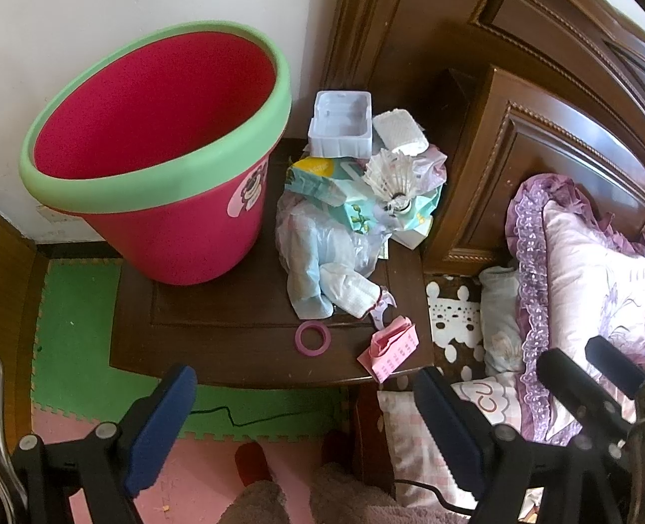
> does pixel (132, 205) exceed 60 millimeters in distance from the camera
Write 1 for yes and 0 for no.
1
> Check which of pixel (291, 341) and pixel (248, 167) is farther from the camera. Answer in a sentence.
The more distant is pixel (291, 341).
> Estimate the distance between the camera and pixel (328, 98). A rough figure will do. Answer in a sentence.
That's 379 millimeters.
> Work out how far pixel (210, 507) is from the camera's viewpoint. A rough figure will do. Tell me briefly.
614 millimeters.
> How much farther from the camera is pixel (238, 472) than pixel (320, 96)? A rough figure will do. Answer in a sentence.
It's 292 millimeters farther away.
> how far pixel (238, 472) from pixel (291, 341)
A rough figure will do. Answer in a sentence.
They're about 580 millimeters apart.
